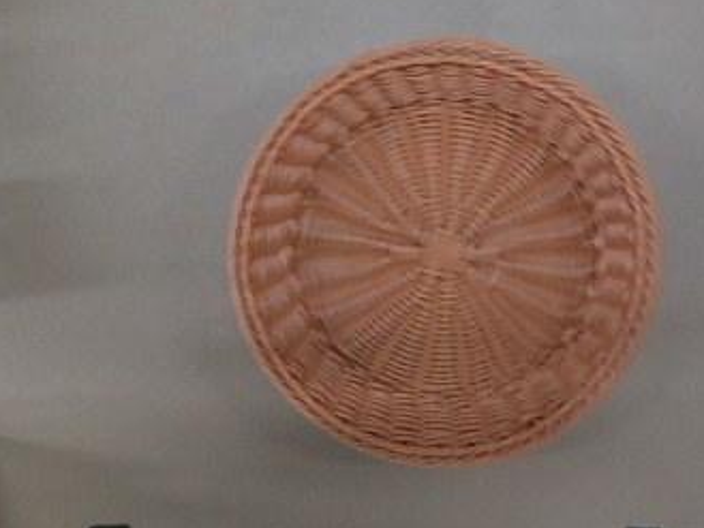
[INFO] depth at the surface at (531, 172): 586 millimetres
[INFO] depth at the basket at pixel (446, 249): 600 millimetres
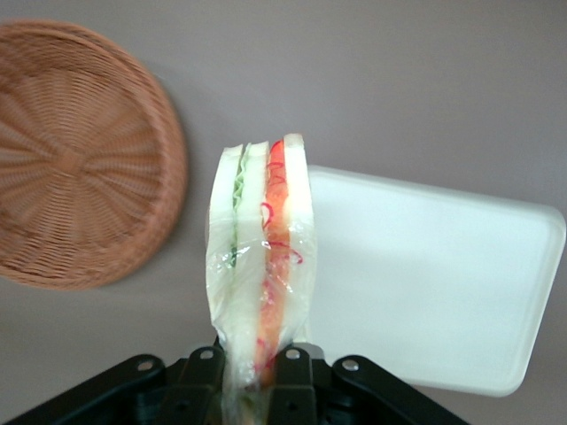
[INFO] depth at the wrapped sandwich at pixel (260, 256): 150 millimetres
[INFO] depth at the surface at (277, 292): 140 millimetres
